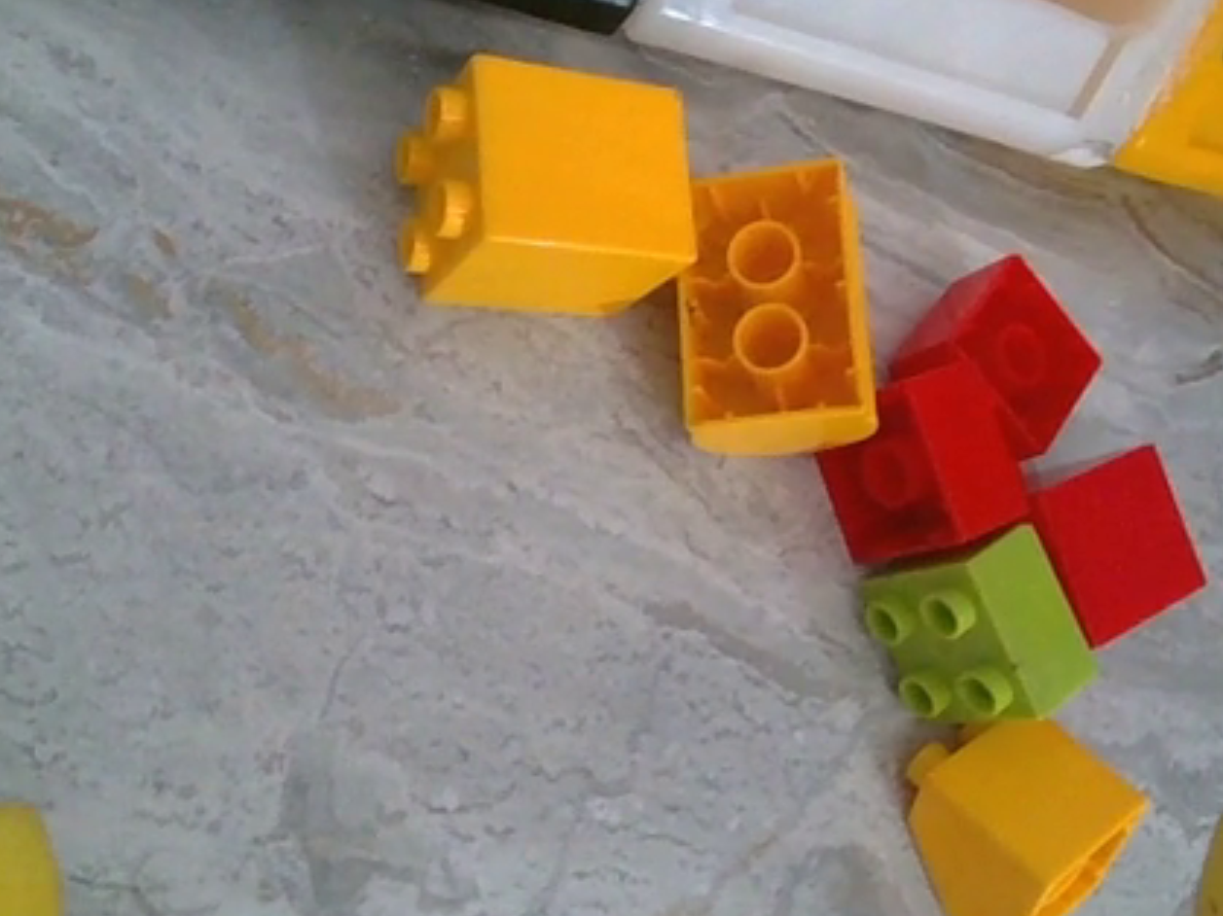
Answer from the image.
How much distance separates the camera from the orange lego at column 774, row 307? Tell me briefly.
Maybe 0.204 m.

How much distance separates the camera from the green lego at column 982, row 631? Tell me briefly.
Maybe 0.207 m.

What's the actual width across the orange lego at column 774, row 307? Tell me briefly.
That'd be about 0.033 m.

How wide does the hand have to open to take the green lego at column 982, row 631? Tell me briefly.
0.035 m or so.

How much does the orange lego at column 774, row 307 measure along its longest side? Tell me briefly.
I'd guess 0.052 m.

